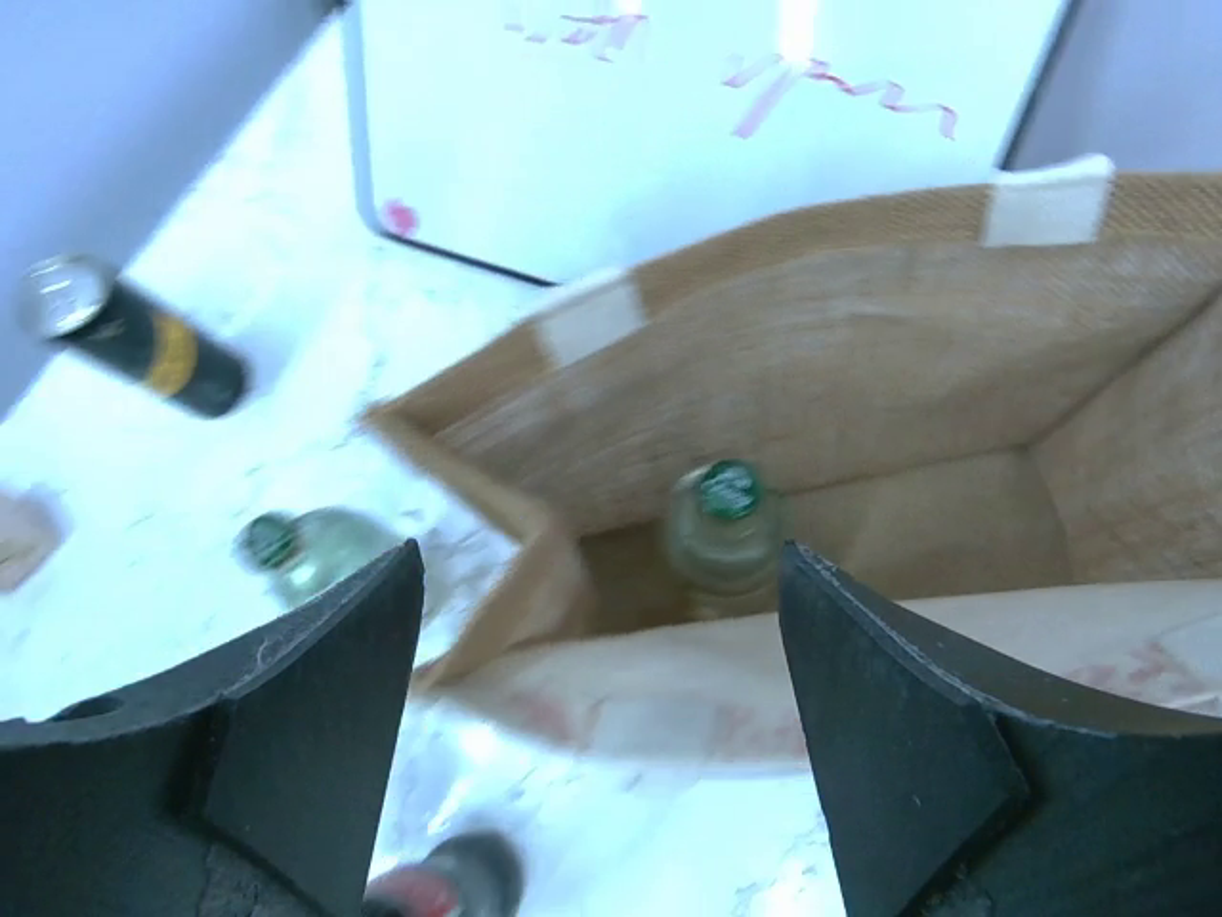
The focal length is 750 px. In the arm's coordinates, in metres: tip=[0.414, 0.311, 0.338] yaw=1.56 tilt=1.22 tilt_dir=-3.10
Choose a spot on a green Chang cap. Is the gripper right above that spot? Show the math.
Green Chang cap: pixel (732, 491)
Going straight down, the gripper lands at: (673, 679)
Error right in the picture ≈ 0.034 m
Error up in the picture ≈ 0.063 m
Picture right, in the arm's axes = (cos(yaw), sin(yaw)) = (cos(1.56), sin(1.56)) = (0.011, 1.000)
Picture up, in the arm's axes = (-sin(yaw), cos(yaw)) = (-1.000, 0.011)
Move = error right · picture right + error up · picture up = 0.034 · (0.011, 1.000) + 0.063 · (-1.000, 0.011) = (-0.063, 0.035) m
New position = tip + move = (0.414, 0.311) + (-0.063, 0.035) = (0.351, 0.346) m
Distance to move = √((-0.063)² + 0.035²) = 0.072 m
Lined up (within 0.02 m)? 0.072 ≥ 0.02, so no
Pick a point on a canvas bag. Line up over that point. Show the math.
Canvas bag: pixel (969, 377)
Going straight down, the gripper lands at: (673, 679)
Error right in the picture ≈ 0.153 m
Error up in the picture ≈ 0.130 m
Picture right, in the arm's axes = (cos(yaw), sin(yaw)) = (cos(1.56), sin(1.56)) = (0.011, 1.000)
Picture up, in the arm's axes = (-sin(yaw), cos(yaw)) = (-1.000, 0.011)
Move = error right · picture right + error up · picture up = 0.153 · (0.011, 1.000) + 0.130 · (-1.000, 0.011) = (-0.128, 0.154) m
New position = tip + move = (0.414, 0.311) + (-0.128, 0.154) = (0.286, 0.465) m
Distance to move = √((-0.128)² + 0.154²) = 0.200 m
Lined up before moving (within 0.02 m)? 0.200 ≥ 0.02, so no
